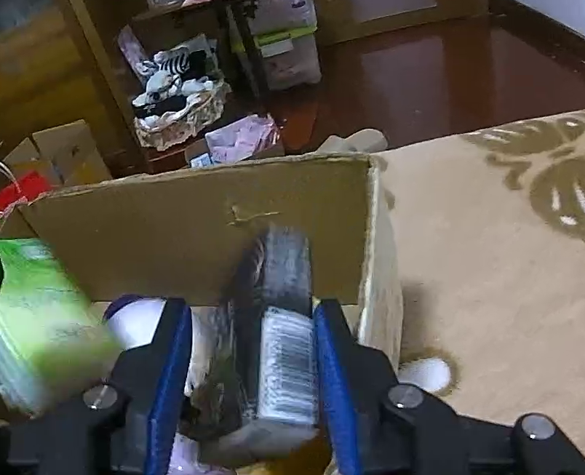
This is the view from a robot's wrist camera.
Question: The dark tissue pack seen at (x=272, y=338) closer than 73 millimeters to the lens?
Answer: No

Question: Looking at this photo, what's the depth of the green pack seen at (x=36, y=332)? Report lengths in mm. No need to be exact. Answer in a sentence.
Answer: The camera is separated from the green pack seen at (x=36, y=332) by 146 millimeters.

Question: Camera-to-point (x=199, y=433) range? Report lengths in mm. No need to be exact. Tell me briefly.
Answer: The z-distance from the camera to point (x=199, y=433) is 111 millimeters.

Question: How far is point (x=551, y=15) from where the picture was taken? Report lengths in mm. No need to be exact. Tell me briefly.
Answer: From the lens, point (x=551, y=15) is about 1361 millimeters away.

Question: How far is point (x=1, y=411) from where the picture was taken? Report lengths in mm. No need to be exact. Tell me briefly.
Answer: The depth of point (x=1, y=411) is 160 millimeters.

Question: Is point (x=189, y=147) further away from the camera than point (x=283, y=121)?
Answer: No

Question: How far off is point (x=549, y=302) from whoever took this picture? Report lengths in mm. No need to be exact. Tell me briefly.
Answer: The scene depth at point (x=549, y=302) is 230 millimeters.

